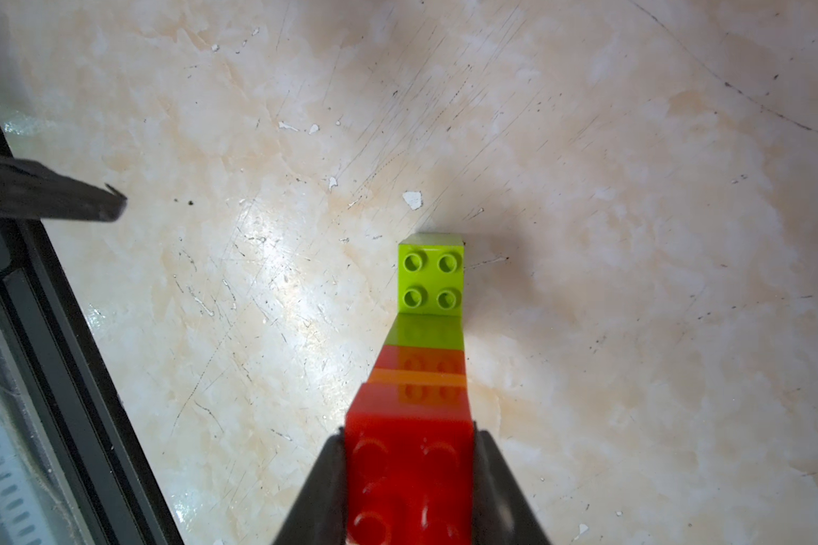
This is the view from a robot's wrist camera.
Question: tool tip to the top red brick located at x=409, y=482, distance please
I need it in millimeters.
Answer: My estimate: 9 mm.

